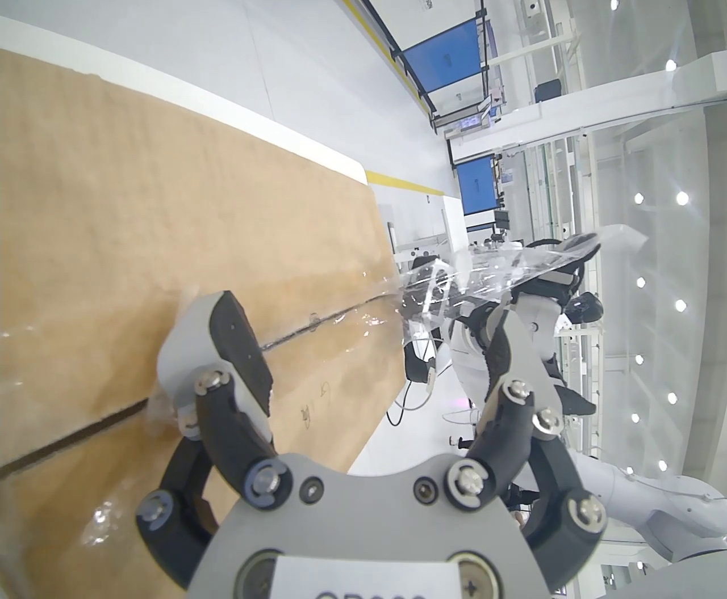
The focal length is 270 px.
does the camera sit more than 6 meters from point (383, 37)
No
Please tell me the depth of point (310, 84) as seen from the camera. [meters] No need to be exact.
Estimated at 1.53 meters.
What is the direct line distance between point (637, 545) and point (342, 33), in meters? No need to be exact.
That's roughly 9.35 meters.
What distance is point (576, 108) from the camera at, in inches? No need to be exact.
Roughly 209 inches.
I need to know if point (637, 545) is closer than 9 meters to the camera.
Yes
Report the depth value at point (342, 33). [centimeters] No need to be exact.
199 centimeters.
